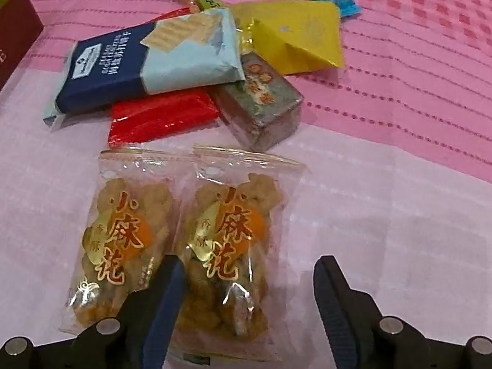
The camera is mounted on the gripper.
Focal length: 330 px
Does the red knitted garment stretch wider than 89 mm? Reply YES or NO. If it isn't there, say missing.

missing

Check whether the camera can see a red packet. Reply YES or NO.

YES

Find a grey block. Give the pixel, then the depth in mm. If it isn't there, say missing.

(x=266, y=101), 155 mm

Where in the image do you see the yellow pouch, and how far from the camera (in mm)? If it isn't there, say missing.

(x=303, y=38), 180 mm

